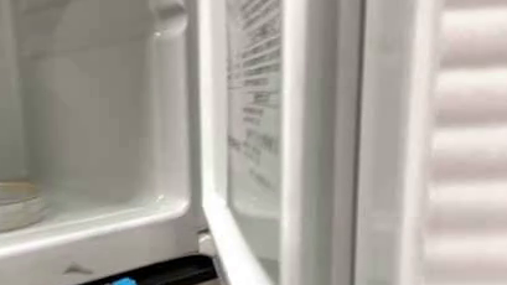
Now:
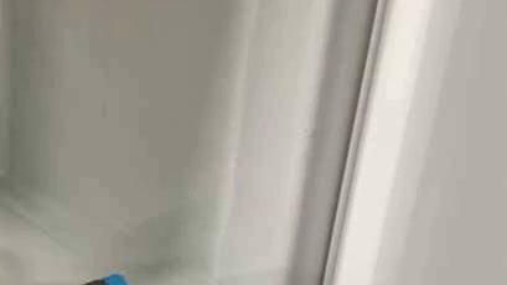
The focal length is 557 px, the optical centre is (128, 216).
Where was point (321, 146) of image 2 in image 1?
[192, 112]
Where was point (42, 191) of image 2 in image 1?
[55, 176]
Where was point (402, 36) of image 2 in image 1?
[206, 61]
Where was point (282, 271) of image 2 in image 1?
[186, 174]
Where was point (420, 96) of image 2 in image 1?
[216, 83]
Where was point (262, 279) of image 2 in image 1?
[179, 181]
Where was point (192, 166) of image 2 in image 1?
[140, 135]
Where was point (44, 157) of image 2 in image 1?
[54, 155]
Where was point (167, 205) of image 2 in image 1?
[131, 159]
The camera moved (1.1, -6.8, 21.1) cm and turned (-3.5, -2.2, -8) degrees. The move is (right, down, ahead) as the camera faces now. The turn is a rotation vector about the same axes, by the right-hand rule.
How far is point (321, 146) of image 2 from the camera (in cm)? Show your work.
Same point in image 1: (192, 112)
Lens distortion: small
Corrected for the turn = (192, 112) rotated by (3.5, 2.2, 8) degrees = (231, 87)
Shift in x = 231 − 321 = -90 px
Pixels from centre = 231 − 128 = 103 px
Depth = (focal length × move right − pixels from centre × move ahead) / shift = (557 × 1.1 − 103 × 21.1) / (-90) = (612.7 − 2173.3) / (-90) = -1560.6 / (-90) = 17.3 cm
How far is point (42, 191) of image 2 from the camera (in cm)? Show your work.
Same point in image 1: (55, 176)
Lens distortion: small
Corrected for the turn = (55, 176) rotated by (3.5, 2.2, 8) degrees = (85, 134)
Shift in y = 134 − 191 = -57 px
Pixels from centre = 134 − 216 = -82 px
Depth = (focal length × move down − pixels from centre × move ahead) / shift = (557 × (-6.8) − (-82) × 21.1) / (-57) = (-3787.6 − (-1730.2)) / (-57) = -2057.4 / (-57) = 36.1 cm
